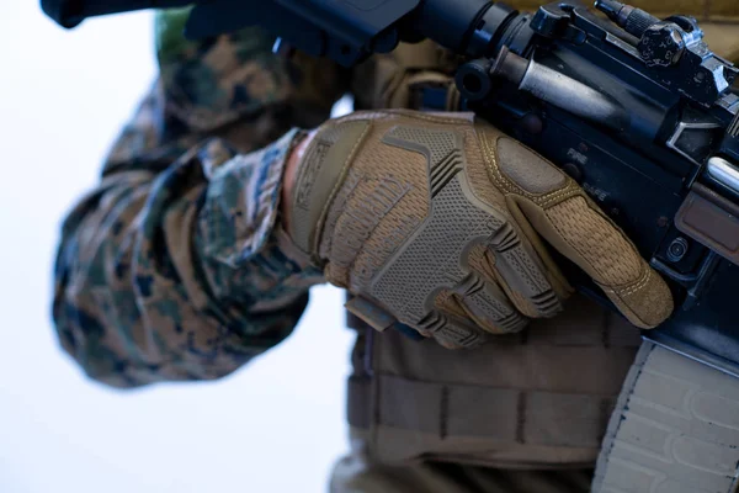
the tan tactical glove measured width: 104 mm
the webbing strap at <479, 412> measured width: 27 mm
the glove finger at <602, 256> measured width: 25 mm
